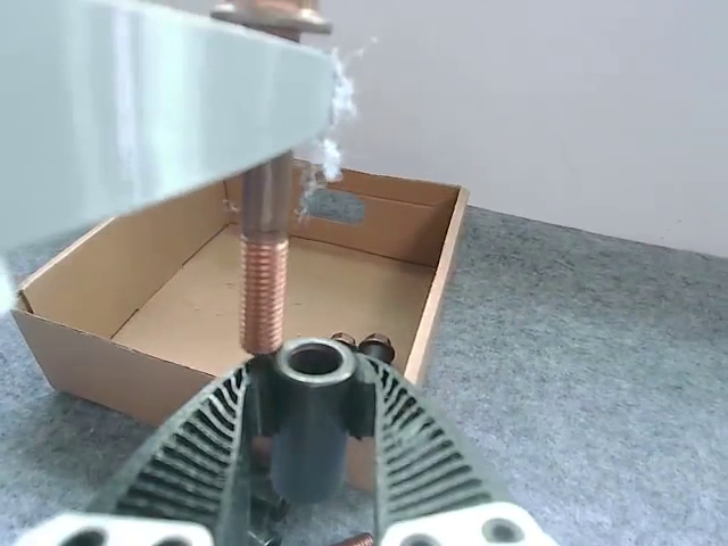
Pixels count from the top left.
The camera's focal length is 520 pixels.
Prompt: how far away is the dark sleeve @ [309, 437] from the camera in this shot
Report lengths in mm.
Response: about 112 mm

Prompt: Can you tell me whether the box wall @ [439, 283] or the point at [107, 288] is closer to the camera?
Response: the box wall @ [439, 283]

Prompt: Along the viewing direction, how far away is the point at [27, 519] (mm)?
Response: about 223 mm

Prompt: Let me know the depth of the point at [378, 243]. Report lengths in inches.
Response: about 15.2 in

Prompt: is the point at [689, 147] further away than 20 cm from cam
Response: yes

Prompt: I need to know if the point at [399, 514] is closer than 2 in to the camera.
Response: no

